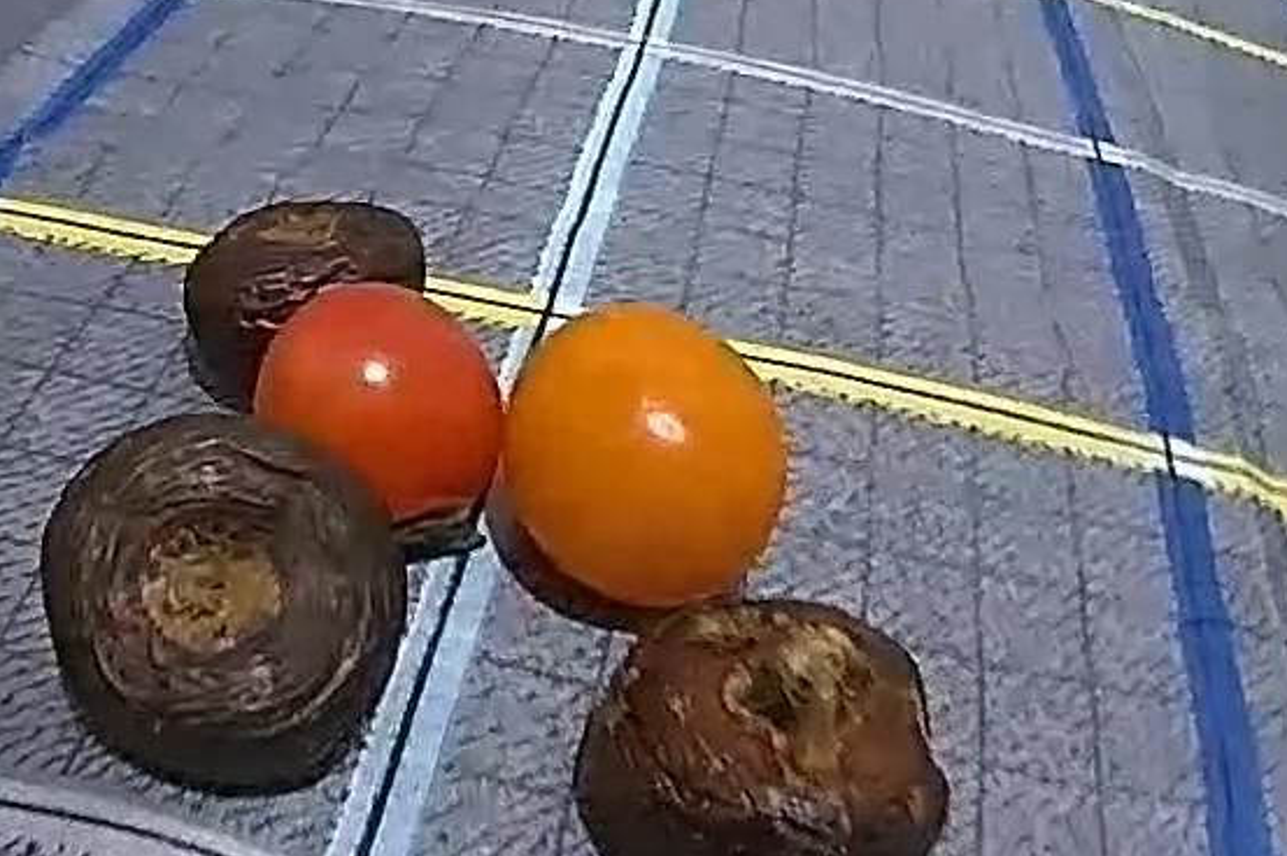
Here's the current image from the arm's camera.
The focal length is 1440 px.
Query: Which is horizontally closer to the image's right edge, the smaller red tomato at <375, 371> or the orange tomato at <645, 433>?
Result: the orange tomato
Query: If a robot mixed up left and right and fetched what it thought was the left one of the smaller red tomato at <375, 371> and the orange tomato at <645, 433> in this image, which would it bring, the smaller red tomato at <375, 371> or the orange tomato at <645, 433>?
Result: the orange tomato
